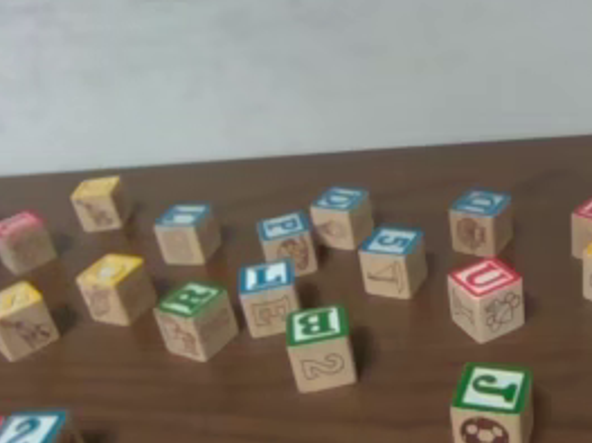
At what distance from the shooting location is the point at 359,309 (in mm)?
429

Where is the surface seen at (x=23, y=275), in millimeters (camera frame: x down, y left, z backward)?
(39, 183, -547)

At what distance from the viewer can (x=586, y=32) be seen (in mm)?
541

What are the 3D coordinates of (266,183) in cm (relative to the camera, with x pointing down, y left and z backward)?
(-3.1, 2.0, -61.4)

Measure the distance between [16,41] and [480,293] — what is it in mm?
478

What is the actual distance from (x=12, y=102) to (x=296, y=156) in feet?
0.829

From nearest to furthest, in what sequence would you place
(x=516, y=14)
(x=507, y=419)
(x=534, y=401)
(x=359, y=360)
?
(x=507, y=419)
(x=534, y=401)
(x=359, y=360)
(x=516, y=14)

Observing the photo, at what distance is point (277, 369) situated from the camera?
394 mm

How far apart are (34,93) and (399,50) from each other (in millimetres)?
321

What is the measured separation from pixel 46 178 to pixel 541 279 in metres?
0.477

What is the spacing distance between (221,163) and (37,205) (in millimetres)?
153

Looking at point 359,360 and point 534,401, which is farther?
point 359,360

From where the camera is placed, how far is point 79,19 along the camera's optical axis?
64.4 centimetres

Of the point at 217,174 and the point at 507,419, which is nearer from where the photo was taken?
the point at 507,419

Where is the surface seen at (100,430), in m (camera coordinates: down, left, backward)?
(0.105, 0.095, -0.384)

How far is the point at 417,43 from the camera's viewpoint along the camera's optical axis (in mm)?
581

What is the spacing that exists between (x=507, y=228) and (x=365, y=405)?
0.163 metres

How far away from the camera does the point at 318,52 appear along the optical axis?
60.5 centimetres

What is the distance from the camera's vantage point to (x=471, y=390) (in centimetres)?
30.5

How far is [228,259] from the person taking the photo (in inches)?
20.20

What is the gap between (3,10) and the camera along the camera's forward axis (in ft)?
2.156

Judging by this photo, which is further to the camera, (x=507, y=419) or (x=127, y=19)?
(x=127, y=19)

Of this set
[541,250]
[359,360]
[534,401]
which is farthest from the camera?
[541,250]
